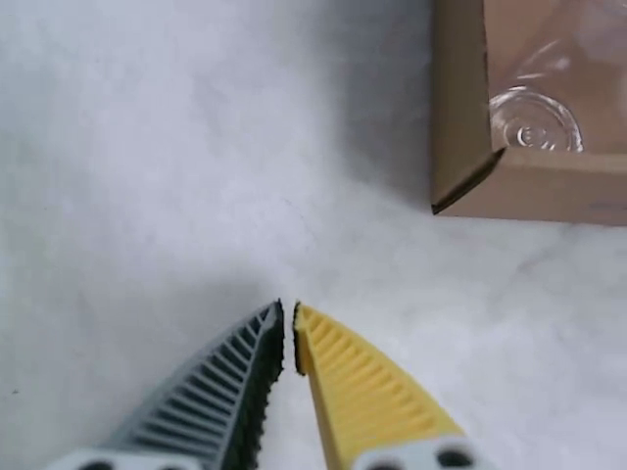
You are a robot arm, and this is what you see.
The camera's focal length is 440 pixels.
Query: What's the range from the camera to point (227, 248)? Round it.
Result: The camera is 17 centimeters from point (227, 248).
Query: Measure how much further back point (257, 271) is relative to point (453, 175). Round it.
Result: Point (257, 271) is farther by 3 centimeters.
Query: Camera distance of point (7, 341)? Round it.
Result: Its depth is about 16 centimeters.
